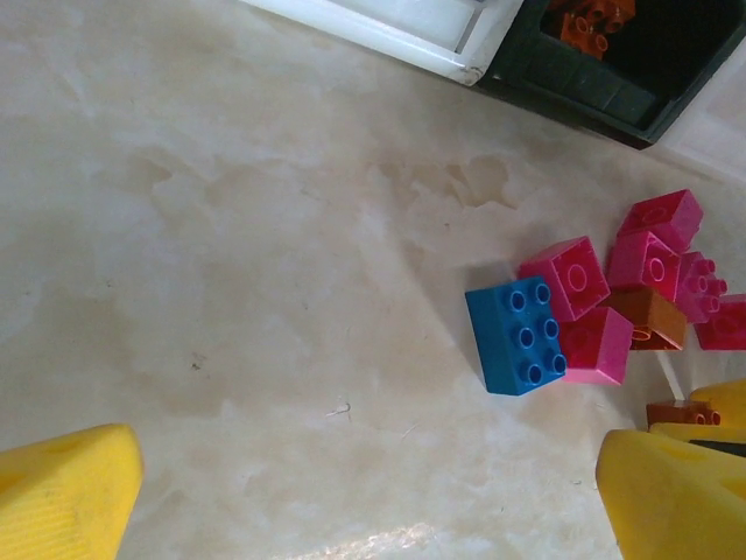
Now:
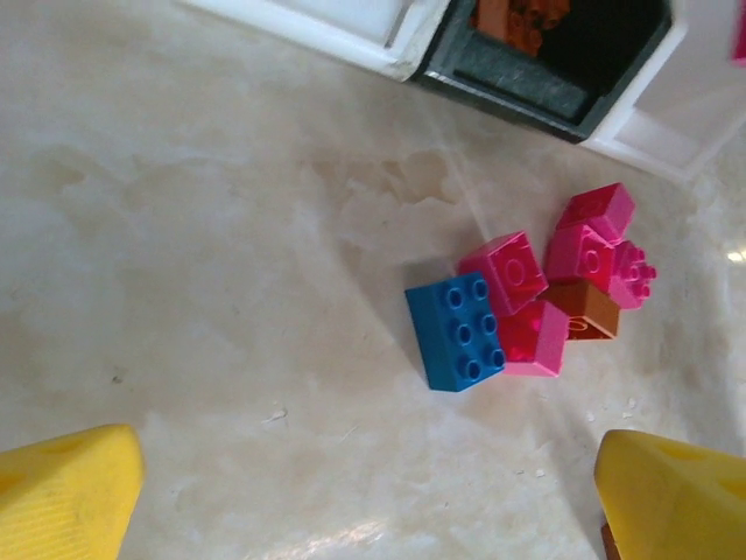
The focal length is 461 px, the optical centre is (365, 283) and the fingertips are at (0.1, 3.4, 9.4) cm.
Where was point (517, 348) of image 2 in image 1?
[578, 355]
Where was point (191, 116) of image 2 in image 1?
[268, 119]
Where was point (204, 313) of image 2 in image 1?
[276, 307]
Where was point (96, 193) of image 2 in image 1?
[182, 189]
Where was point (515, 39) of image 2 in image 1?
[581, 43]
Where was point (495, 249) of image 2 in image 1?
[558, 253]
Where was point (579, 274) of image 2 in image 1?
[644, 282]
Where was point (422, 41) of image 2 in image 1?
[491, 46]
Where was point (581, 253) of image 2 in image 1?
[645, 261]
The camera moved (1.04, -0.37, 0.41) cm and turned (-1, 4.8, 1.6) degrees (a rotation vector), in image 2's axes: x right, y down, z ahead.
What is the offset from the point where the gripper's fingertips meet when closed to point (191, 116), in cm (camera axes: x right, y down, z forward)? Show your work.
Same point in image 1: (268, 119)
Lens distortion: small
Corrected for the turn = (268, 119) rotated by (1, -4.8, -1.6) degrees = (221, 110)
Parallax in x = 221 - 191 = 30 px
Pixels from centre = 221 - 365 = -144 px
Depth = (focal length × move right - pixels from centre × move ahead) / parallax = (461 × 1.04 - (-144) × 0.41) / 30 = (479.44 - (-59.04)) / 30 = 538.48 / 30 = 17.9 cm
Right of the camera = (x - centre x) × depth / focal length = (191 - 365) × 17.9 / 461 = -6.8 cm
Down from the camera = (y - centre y) × depth / focal length = (116 - 283) × 17.9 / 461 = -6.5 cm
Offset = (right, down, depth) - fingertips = (-6.8, -6.5, 17.9) - (0.1, 3.4, 9.4) = (-6.9, -9.9, 8.5) cm
Between the fingers? no
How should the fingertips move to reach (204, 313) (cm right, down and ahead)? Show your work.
Same point in image 1: (276, 307)
Lens distortion: small
Corrected for the turn = (276, 307) rotated by (1, -4.8, -1.6) degrees = (236, 302)
Parallax in x = 236 - 204 = 32 px
Pixels from centre = 236 - 365 = -129 px
Depth = (focal length × move right - pixels from centre × move ahead) / parallax = (461 × 1.04 - (-129) × 0.41) / 32 = (479.44 - (-52.89)) / 32 = 532.33 / 32 = 16.6 cm
Right of the camera = (x - centre x) × depth / focal length = (204 - 365) × 16.6 / 461 = -5.8 cm
Down from the camera = (y - centre y) × depth / focal length = (313 - 283) × 16.6 / 461 = 1.1 cm
Offset = (right, down, depth) - fingertips = (-5.8, 1.1, 16.6) - (0.1, 3.4, 9.4) = (-5.9, -2.3, 7.2) cm
Between the fingers? no
